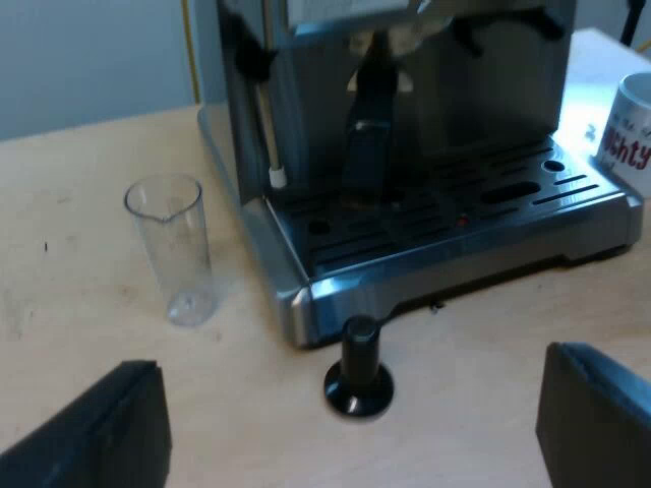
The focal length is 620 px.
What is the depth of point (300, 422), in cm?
42.2
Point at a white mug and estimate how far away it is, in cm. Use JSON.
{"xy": [625, 149], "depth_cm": 58.2}
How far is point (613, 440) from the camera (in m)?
0.093
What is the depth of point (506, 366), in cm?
45.5
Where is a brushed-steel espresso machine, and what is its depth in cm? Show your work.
Location: (397, 173)
Edges: (225, 183), (565, 77)
Apparent size = sqrt((565 - 225)^2 + (183 - 77)^2) = 356 px
Actual size: about 32.2 cm
Depth = focal length * actual size / apparent size = 620 * 32.2 / 356 = 56.1 cm
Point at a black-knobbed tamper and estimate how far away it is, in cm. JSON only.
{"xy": [358, 385], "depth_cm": 41.7}
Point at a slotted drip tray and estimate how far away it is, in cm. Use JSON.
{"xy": [525, 182], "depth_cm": 52.8}
